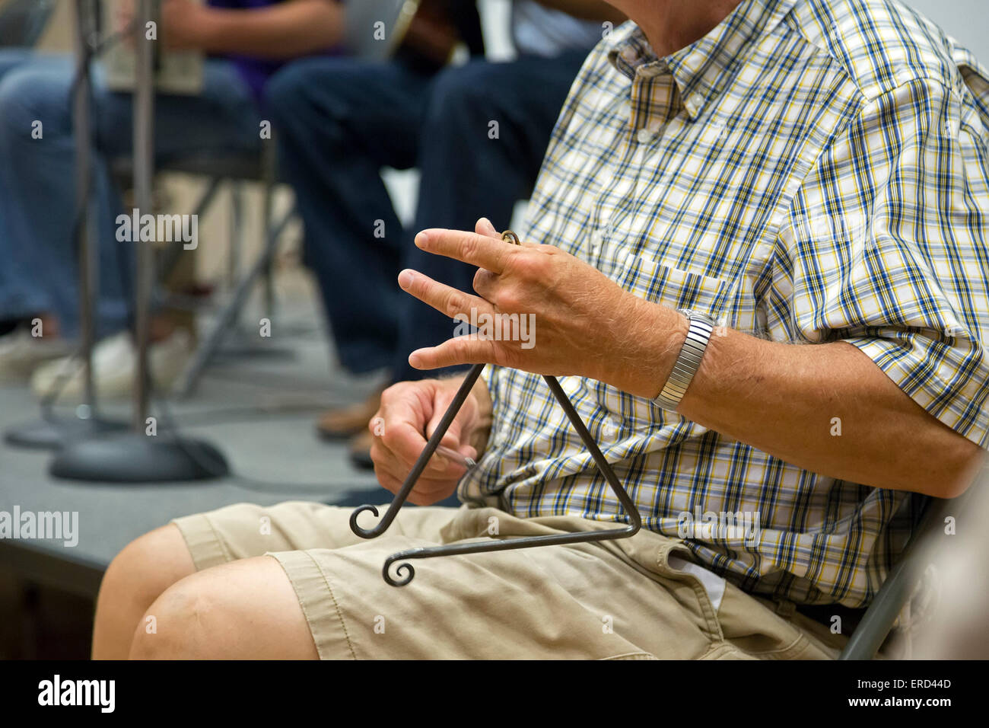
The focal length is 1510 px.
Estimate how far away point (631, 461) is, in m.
1.119
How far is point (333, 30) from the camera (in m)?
2.240
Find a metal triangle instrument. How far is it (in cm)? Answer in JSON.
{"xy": [493, 543], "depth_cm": 104.8}
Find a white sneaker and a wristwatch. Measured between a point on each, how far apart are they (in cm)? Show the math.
White sneaker: pixel (116, 368), depth ≈ 239.6 cm
Wristwatch: pixel (686, 359), depth ≈ 102.3 cm
Gap in the image plane ≈ 73.0 cm
Depth gap = 239.6 - 102.3 = 137.3 cm
Total distance = √(gap in the image plane² + depth gap²) = √(73.0² + 137.3²) = 155.5 cm
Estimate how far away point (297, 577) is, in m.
1.041
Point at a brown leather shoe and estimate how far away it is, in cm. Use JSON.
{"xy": [347, 419], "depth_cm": 211.5}
